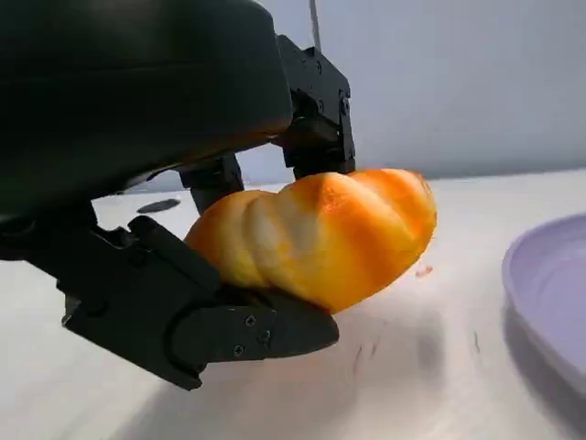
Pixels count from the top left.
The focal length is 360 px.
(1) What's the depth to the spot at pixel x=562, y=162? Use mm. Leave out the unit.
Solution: 382
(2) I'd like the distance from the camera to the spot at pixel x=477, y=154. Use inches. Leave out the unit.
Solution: 16.1
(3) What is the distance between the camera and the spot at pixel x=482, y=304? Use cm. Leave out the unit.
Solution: 19.4
